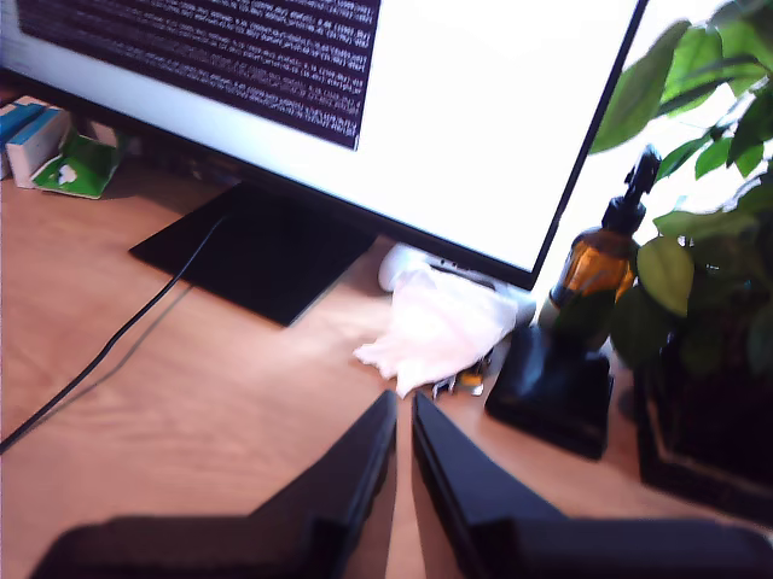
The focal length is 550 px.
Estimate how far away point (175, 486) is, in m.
0.367
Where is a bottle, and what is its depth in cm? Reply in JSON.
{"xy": [597, 265], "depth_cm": 47.2}
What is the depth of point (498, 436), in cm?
44.1
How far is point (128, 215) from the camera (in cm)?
60.0
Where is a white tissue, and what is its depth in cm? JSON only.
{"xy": [447, 322], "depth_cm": 47.0}
